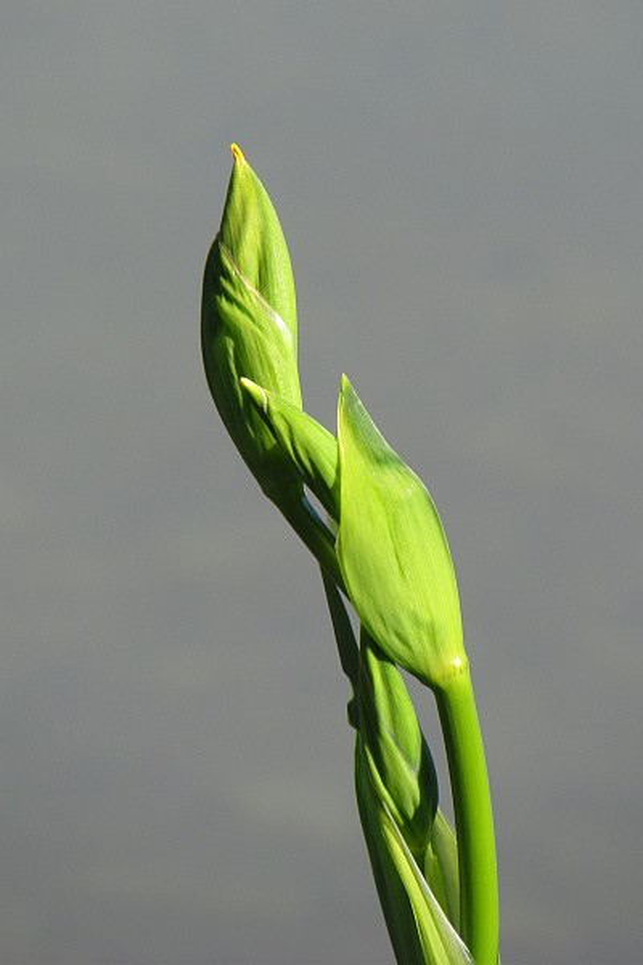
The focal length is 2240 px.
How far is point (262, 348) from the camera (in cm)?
45.7
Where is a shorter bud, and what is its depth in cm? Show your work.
Position in the image: (396, 554)
Opposite edges: (344, 377), (438, 689)
Size in the image = √((438 − 344)² + (689 − 377)²) = 326 px
Real size ≈ 6.6 cm
Distance from the camera = focal length × real size ÷ size in the image = 2240 × 6.6 ÷ 326 = 45.3 cm
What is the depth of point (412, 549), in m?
0.455
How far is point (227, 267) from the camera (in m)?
0.456
